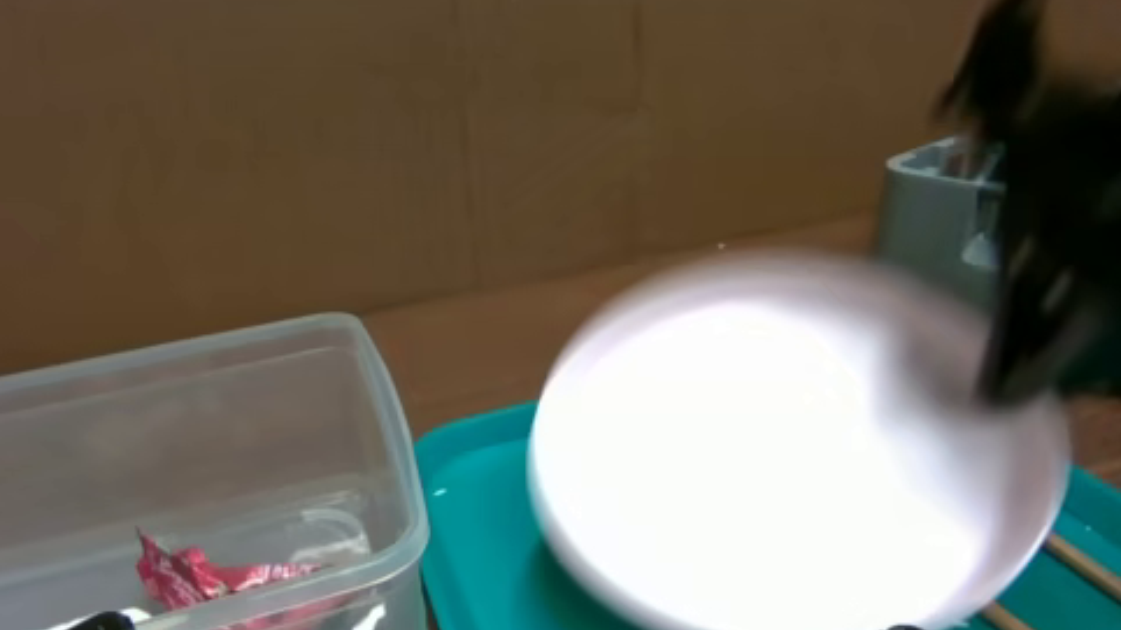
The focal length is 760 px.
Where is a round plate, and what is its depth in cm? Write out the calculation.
Pixel: (794, 503)
Opposite edges: (531, 457), (1068, 457)
Size in pixels = 1068 − 531 = 537 px
Real size ≈ 19.0 cm
Depth = focal length × real size / size in pixels = 760 × 19.0 / 537 = 26.9 cm
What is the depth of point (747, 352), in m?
0.329
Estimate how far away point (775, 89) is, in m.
0.637
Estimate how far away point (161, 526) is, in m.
0.379
